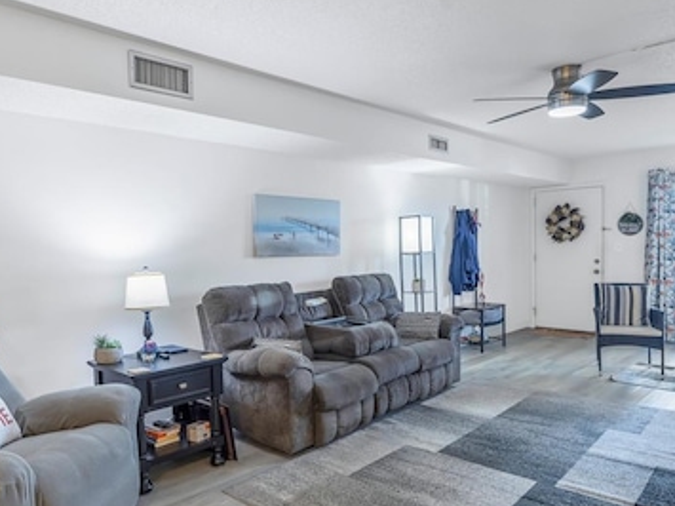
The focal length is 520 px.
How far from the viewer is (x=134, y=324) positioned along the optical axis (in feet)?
11.9

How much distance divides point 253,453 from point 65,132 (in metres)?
2.41

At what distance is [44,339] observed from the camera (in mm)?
3167

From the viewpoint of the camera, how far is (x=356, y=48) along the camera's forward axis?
3.26 metres

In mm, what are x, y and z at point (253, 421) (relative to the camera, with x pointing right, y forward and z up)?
(-570, 3448, -1137)

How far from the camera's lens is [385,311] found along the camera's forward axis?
5.04m

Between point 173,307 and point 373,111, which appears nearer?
point 173,307

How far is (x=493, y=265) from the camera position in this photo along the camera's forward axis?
297 inches

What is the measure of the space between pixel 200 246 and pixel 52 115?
136 centimetres

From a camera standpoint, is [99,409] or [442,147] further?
[442,147]

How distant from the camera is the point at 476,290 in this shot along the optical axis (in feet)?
22.4

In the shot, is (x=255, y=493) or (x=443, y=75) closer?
(x=255, y=493)

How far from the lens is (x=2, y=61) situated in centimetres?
254

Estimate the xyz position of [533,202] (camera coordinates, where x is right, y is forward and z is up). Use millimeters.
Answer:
(2968, 8211, 747)

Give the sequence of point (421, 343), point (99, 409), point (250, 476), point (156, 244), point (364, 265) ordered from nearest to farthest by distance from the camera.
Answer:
point (99, 409)
point (250, 476)
point (156, 244)
point (421, 343)
point (364, 265)

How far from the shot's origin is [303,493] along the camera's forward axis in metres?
2.79

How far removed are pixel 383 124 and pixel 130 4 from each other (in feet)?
8.35

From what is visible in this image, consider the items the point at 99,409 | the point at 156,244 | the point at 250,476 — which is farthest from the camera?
the point at 156,244

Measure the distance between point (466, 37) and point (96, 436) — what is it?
9.51 ft

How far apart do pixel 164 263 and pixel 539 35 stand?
2852mm

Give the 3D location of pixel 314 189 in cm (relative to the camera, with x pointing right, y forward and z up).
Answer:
(-23, 503, 60)

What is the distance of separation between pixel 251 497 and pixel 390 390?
1.56 m

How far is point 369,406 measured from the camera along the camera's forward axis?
3.80 metres
